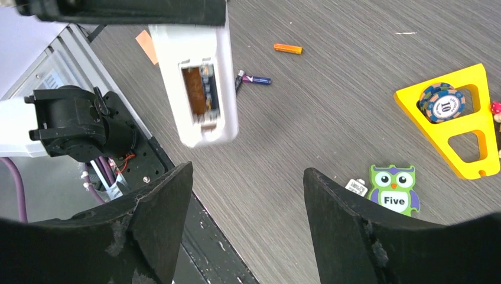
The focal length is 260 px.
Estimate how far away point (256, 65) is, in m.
0.40
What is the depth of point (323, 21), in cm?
37.7
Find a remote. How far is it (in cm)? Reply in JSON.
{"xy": [195, 83], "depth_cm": 18.1}
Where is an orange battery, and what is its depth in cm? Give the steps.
Location: (288, 48)
Edge pixels: (273, 46), (302, 51)
Size in the image = sqrt((302 - 273)^2 + (51 - 46)^2) = 29 px
Real size ≈ 4.4 cm
Depth = focal length * real size / size in the image = 260 * 4.4 / 29 = 39.4 cm
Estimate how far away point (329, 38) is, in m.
0.37
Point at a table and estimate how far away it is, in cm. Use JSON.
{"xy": [331, 118], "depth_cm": 35.2}
